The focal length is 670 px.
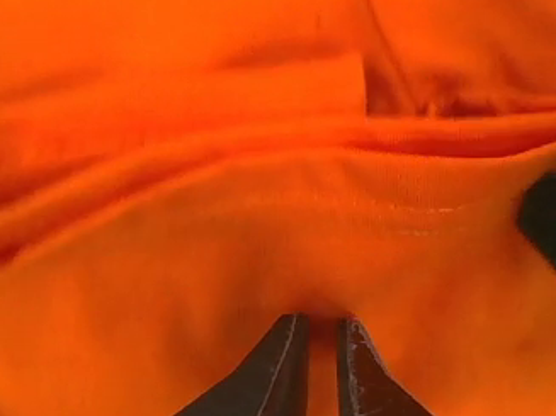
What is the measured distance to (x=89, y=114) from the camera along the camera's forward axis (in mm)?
129

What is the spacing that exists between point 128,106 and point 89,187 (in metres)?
0.017

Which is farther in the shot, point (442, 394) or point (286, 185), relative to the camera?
point (442, 394)

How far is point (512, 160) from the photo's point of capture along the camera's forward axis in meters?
0.134

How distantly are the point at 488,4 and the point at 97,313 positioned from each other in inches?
4.14

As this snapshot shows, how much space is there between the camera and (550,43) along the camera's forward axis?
0.144 metres

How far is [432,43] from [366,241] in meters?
0.045

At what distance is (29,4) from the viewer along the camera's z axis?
0.410ft

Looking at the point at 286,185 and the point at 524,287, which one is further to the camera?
the point at 524,287

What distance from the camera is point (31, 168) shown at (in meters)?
0.128

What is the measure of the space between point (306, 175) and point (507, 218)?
4.8cm

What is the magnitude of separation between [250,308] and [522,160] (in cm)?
6.6

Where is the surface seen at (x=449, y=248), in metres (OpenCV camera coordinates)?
(0.039, 0.009, 0.146)

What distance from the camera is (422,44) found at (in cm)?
13.9

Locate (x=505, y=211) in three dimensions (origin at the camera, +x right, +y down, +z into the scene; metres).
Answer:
(0.051, 0.001, 0.143)

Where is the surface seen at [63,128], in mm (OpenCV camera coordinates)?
(-39, -15, 128)

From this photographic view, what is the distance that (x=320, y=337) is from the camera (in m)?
0.149

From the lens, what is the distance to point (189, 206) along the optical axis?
13.3 centimetres

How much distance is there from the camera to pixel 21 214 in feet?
0.411

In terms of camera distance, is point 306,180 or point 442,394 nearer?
point 306,180

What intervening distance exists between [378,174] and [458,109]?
1.02 inches
